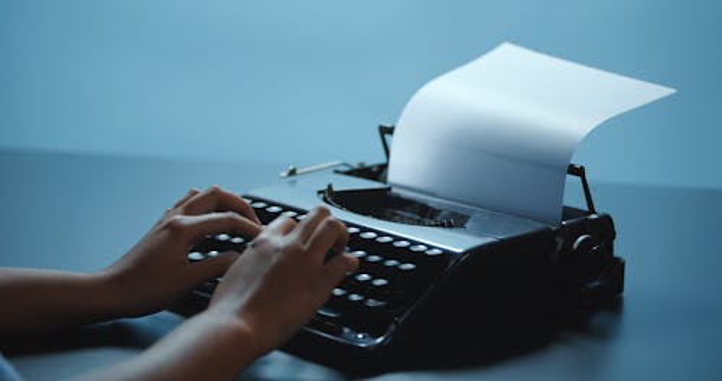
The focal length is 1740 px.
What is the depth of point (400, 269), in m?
1.350
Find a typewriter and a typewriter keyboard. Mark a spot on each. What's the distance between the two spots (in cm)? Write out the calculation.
Typewriter: at (429, 264), depth ≈ 135.2 cm
Typewriter keyboard: at (358, 289), depth ≈ 135.7 cm
Difference in the image plane ≈ 5.8 cm
Depth difference = 135.7 − 135.2 = 0.5 cm
Straight-line distance = √(difference in the image plane² + depth difference²) = √(5.8² + 0.5²) = 5.8 cm
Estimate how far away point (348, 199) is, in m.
1.581
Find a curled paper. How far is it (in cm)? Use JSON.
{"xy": [507, 130], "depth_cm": 153.9}
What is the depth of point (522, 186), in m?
1.504
